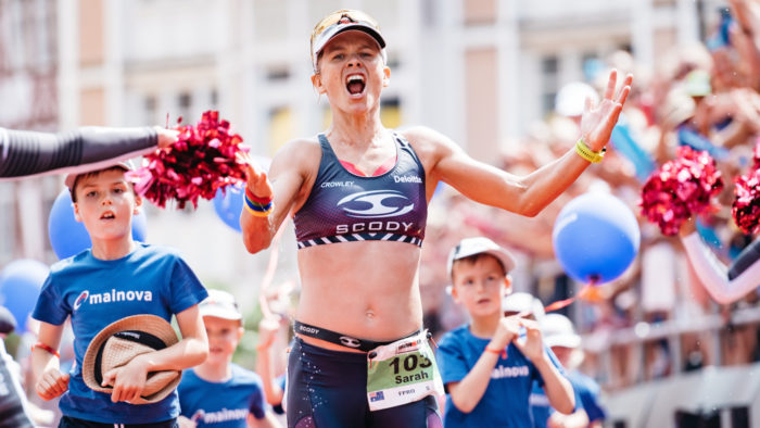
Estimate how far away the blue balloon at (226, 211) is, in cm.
1257.0
